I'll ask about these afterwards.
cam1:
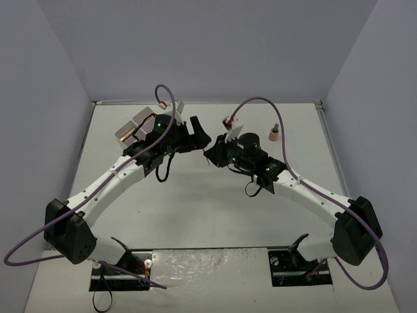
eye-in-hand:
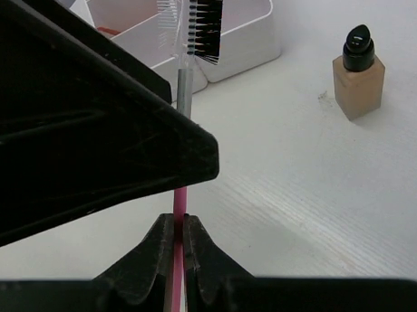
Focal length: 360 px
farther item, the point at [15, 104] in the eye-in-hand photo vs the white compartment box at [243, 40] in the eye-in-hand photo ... The white compartment box at [243, 40] in the eye-in-hand photo
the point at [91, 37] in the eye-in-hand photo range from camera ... 15.4 centimetres
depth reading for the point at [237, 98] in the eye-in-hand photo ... 42.1 centimetres
